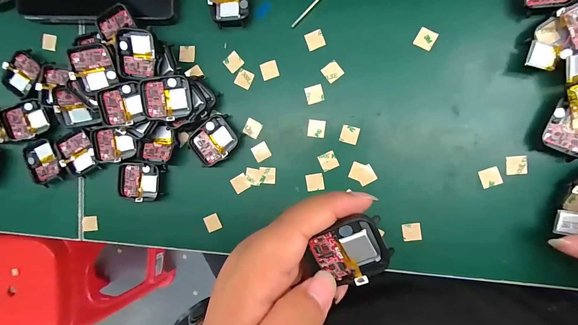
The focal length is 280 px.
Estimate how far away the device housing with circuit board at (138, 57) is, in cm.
24.3
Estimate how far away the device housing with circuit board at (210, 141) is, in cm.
25.9
